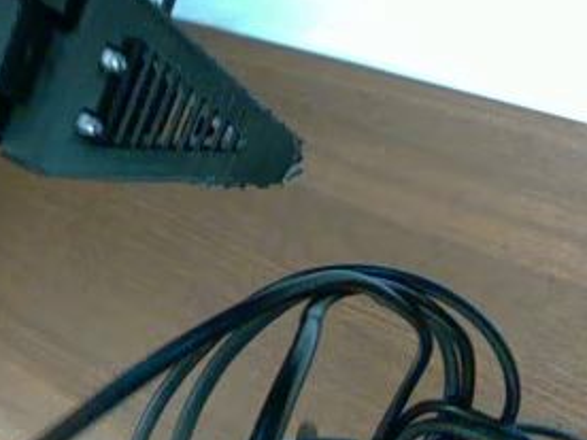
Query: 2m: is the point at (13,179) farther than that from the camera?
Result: no
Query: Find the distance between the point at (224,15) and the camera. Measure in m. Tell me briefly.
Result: Looks like 0.785m.
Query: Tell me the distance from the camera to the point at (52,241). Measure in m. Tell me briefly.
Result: Roughly 0.705m.
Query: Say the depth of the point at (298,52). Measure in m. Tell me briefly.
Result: Roughly 0.757m.
